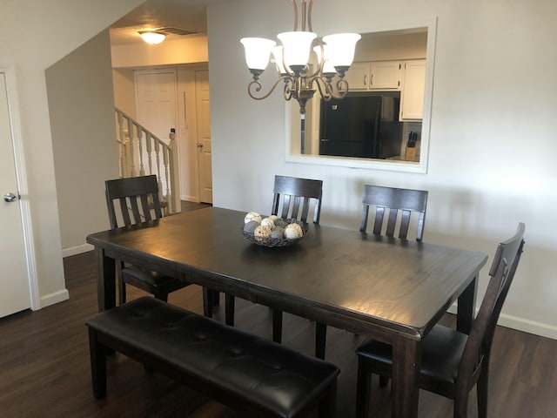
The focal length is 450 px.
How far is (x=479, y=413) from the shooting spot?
6.73ft

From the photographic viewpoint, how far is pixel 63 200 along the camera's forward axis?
14.8 ft

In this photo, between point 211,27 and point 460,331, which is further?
point 211,27

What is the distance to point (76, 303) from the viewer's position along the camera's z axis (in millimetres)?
3436

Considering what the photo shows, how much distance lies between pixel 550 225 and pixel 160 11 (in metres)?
3.83

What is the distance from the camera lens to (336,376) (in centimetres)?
179

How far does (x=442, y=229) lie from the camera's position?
10.8 feet

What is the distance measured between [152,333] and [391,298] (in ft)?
3.57

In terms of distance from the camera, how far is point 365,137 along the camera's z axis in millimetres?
4578

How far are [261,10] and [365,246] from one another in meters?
2.52

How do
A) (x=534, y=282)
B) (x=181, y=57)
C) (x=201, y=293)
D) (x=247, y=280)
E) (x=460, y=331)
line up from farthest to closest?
(x=181, y=57)
(x=201, y=293)
(x=534, y=282)
(x=460, y=331)
(x=247, y=280)

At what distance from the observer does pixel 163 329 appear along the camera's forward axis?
6.83 ft

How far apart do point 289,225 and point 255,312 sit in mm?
1193

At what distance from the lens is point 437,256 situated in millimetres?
2205

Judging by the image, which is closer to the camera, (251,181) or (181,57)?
(251,181)

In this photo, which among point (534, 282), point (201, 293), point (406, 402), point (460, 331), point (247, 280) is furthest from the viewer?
point (201, 293)

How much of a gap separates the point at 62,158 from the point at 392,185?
3.21 m

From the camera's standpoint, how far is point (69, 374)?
2.52 m

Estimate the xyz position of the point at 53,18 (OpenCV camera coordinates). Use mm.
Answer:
(-1583, -1338, 3133)

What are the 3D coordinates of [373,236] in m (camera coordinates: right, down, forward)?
(0.55, 0.16, 2.58)

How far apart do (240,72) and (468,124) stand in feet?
6.88

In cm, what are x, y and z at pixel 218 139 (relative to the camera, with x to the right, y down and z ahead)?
(-60, -69, 444)

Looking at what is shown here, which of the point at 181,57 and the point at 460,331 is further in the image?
the point at 181,57
